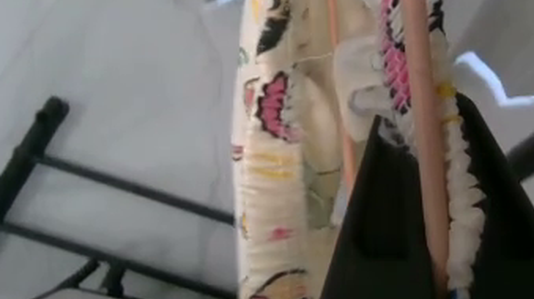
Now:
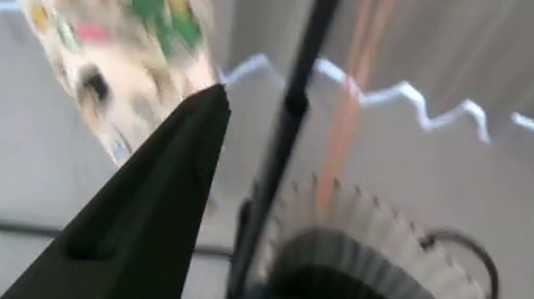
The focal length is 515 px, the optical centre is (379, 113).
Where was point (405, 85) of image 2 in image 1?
out of view
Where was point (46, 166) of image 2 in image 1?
[188, 134]
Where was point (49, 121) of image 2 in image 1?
[195, 90]
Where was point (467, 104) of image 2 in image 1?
out of view
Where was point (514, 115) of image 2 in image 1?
out of view
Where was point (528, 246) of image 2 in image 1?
out of view
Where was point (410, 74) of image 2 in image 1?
out of view
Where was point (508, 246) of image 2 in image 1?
out of view
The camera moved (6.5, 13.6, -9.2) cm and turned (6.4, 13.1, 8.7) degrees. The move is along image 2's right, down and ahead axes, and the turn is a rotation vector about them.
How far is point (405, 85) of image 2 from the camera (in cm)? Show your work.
In image 1: out of view, so can't triangulate
Depth by eye ≈ 147.3 cm
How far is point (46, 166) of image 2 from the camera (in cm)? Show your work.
In image 1: (188, 134)
Lens distortion: small
With the camera's turn undone = (188, 134) rotated by (-6.4, -13.1, -8.7) degrees = (46, 241)
Disparity in y = 241 - 166 = 75 px
Pixels from centre = 241 - 113 = 128 px
Depth = (focal length × move down - pixels from centre × move ahead) / disparity = (515 × 13.6 - 128 × (-9.2)) / 75 = (7004 - (-1177.6)) / 75 = 8181.6 / 75 = 109.1 cm
